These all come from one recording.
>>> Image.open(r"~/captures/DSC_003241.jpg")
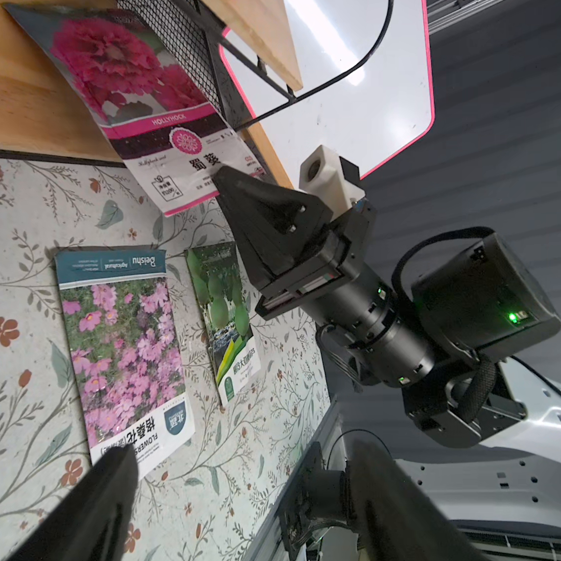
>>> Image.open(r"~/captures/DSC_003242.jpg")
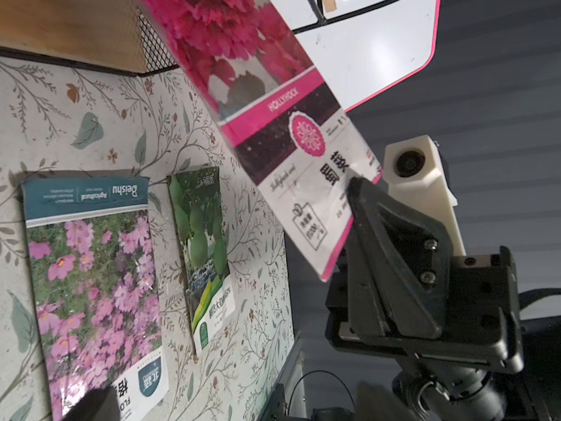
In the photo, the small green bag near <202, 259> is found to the left of the gripper.
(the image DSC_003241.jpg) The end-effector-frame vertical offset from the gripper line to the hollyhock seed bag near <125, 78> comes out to 97 mm up.
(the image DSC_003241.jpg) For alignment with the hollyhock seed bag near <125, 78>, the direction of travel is left.
